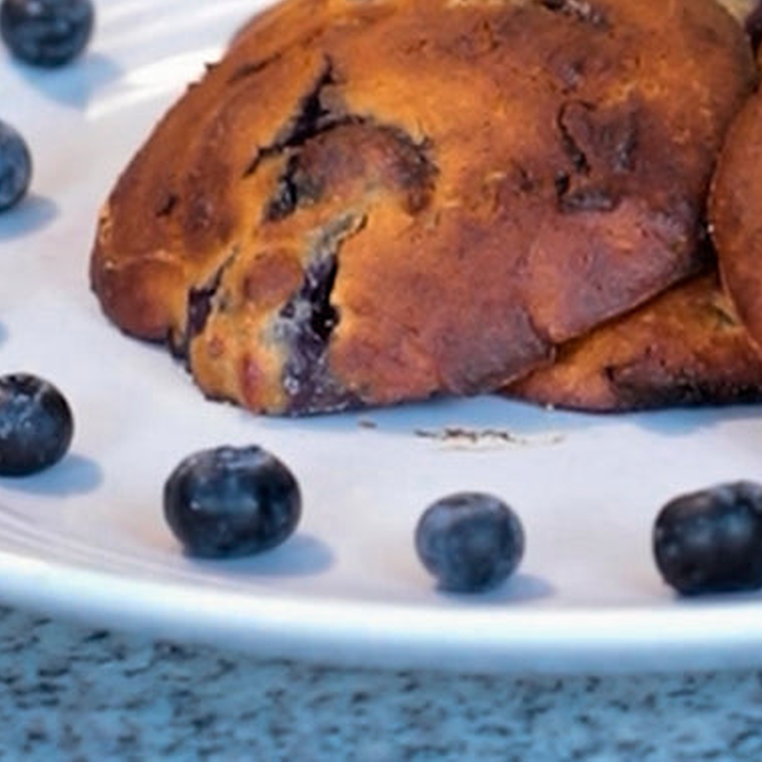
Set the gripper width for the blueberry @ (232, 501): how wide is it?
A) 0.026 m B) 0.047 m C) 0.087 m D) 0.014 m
D) 0.014 m
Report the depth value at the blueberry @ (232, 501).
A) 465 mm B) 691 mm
A) 465 mm
